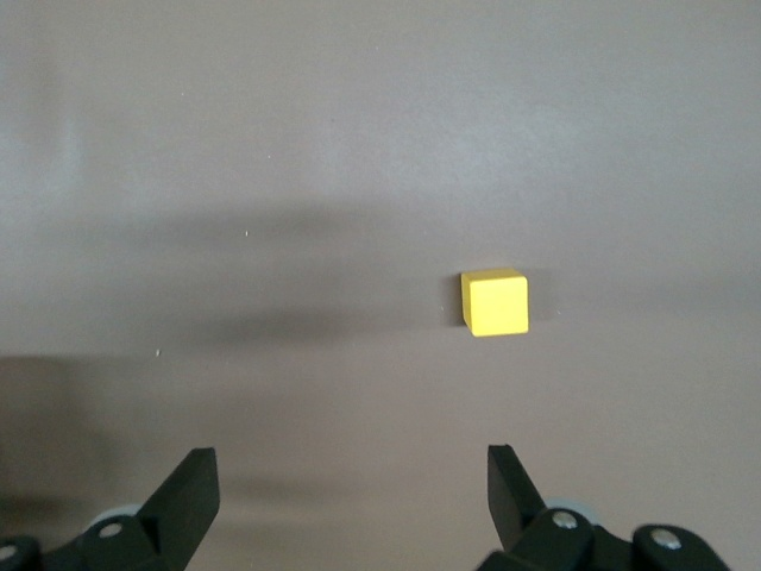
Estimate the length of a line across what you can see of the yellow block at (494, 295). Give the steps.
Real span: about 6.0 cm
Edges: (493, 269), (497, 334)
Span in the image = sqrt((497 - 493)^2 + (334 - 269)^2) = 65 px
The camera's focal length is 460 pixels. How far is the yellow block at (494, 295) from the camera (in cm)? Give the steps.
Distance from the camera = focal length * real span / span in the image = 460 * 6.0 / 65 = 42.5 cm
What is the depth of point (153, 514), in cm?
11.4
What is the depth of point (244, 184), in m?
0.426
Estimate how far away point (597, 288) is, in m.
0.441
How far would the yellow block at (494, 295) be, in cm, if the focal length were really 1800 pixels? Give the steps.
Distance from the camera = focal length * real span / span in the image = 1800 * 6.0 / 65 = 166.2 cm
